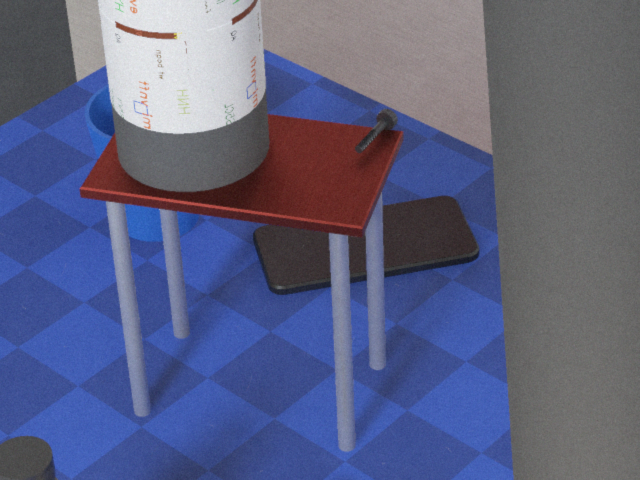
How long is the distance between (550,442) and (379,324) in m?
0.56

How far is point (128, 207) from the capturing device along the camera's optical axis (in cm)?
129.7

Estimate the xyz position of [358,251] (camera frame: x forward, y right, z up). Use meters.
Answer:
(1.285, 0.026, -0.008)

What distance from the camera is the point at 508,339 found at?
24.24 inches

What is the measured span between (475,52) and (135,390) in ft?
6.73

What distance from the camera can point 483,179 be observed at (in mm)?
1358

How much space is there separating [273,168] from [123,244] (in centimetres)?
9.9

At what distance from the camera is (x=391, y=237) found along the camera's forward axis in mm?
1296

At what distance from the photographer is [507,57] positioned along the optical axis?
533 millimetres

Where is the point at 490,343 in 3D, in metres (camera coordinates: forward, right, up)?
(1.219, 0.110, -0.067)

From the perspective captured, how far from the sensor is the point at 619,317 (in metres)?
0.57

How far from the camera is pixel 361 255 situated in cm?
128.2

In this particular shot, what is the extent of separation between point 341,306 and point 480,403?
0.15 metres

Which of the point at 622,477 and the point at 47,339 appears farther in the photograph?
the point at 47,339

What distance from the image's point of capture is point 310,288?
126.4 centimetres

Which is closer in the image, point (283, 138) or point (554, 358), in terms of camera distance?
point (554, 358)

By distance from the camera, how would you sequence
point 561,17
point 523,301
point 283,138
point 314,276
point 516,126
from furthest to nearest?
point 314,276 → point 283,138 → point 523,301 → point 516,126 → point 561,17
